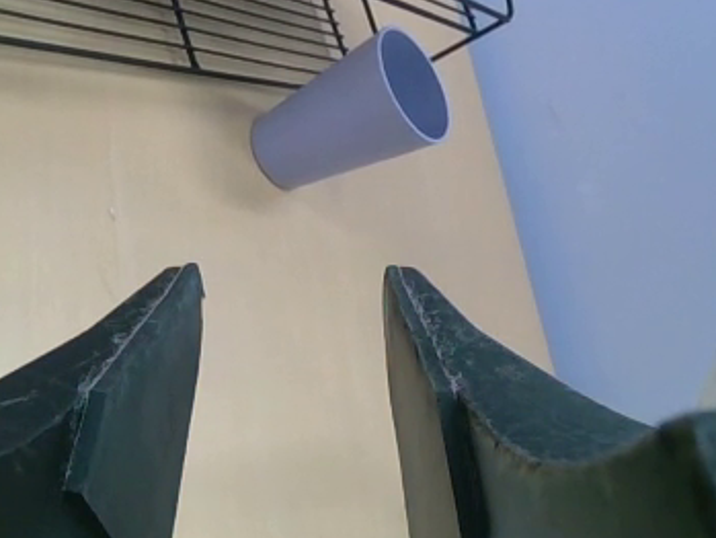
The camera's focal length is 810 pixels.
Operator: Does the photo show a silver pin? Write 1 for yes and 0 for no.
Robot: 0
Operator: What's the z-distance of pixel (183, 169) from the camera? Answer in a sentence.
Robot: Looking through the camera, pixel (183, 169) is about 51.3cm away.
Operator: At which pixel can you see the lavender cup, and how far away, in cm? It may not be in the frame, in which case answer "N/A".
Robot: (349, 116), 52.8cm
